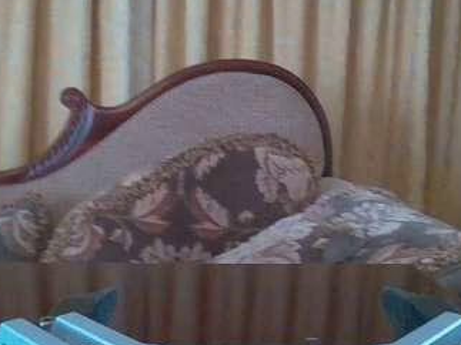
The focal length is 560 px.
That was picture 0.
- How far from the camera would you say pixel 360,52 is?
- Roughly 2.34 meters
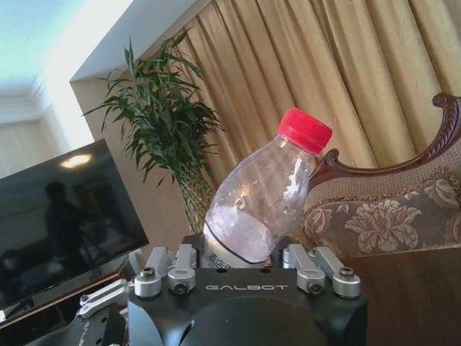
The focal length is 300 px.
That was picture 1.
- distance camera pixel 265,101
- Roughly 2.44 meters
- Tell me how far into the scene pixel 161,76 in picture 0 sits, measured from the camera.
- Roughly 2.22 meters
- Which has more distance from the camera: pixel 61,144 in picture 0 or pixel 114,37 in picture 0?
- Pixel 114,37 in picture 0
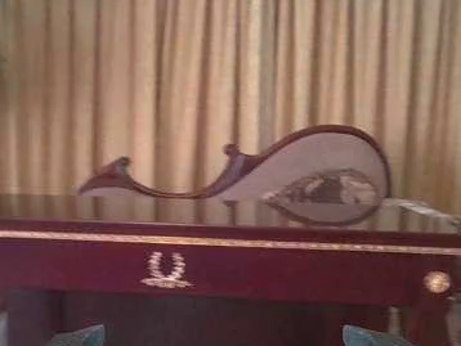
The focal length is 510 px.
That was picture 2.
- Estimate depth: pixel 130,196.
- Roughly 2.59 meters
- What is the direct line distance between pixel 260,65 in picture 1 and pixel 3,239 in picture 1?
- Roughly 2.28 meters
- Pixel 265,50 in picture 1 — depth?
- Roughly 2.32 meters
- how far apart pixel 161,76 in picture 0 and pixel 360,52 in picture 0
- Roughly 0.83 meters
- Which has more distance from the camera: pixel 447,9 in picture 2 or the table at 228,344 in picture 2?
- Pixel 447,9 in picture 2
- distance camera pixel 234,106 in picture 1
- Roughly 2.61 meters
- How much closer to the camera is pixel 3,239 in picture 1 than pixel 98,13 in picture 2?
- 1.14 meters
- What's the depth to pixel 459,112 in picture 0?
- Roughly 2.47 meters
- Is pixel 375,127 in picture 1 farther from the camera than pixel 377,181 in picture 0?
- No
